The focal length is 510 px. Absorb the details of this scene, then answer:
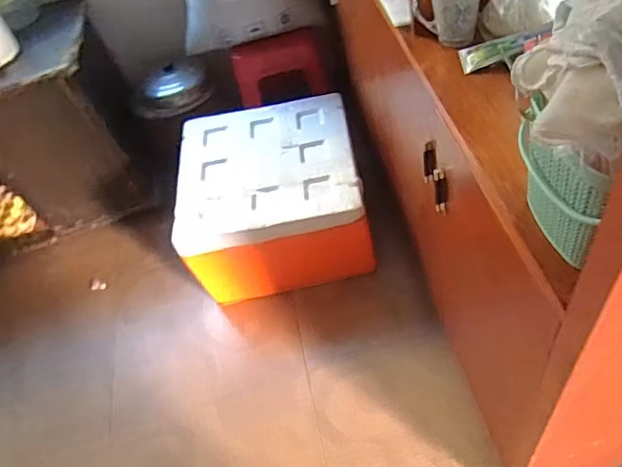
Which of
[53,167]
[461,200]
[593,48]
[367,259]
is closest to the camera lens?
[593,48]

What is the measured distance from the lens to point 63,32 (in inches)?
68.25

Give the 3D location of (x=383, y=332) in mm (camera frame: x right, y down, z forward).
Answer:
(231, 309, 1587)

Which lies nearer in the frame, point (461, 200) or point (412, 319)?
point (461, 200)

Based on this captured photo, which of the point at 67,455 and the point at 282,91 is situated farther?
the point at 282,91

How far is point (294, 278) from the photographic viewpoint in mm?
1675

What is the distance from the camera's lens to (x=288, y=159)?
1593 millimetres

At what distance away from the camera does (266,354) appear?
1.625 m

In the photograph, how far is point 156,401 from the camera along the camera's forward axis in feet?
5.237

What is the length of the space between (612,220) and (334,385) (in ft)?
3.872

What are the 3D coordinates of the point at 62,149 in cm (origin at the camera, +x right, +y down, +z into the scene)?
(-77.9, -26.6, 176.6)

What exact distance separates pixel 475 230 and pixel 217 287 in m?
1.096

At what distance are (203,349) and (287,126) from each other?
0.756 m

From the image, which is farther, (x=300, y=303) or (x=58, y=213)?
(x=58, y=213)

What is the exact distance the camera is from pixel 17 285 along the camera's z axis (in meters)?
1.921

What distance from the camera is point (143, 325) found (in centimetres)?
175.0

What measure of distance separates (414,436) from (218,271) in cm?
79.5

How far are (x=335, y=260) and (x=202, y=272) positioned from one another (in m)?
0.438

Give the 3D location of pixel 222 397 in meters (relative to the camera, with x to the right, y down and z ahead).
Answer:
(-0.255, 0.486, 1.570)

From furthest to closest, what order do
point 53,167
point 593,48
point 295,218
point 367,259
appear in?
point 53,167 → point 367,259 → point 295,218 → point 593,48

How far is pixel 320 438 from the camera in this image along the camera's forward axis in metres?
1.387

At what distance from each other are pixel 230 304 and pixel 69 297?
56.4 cm

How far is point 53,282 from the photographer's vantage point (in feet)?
6.224
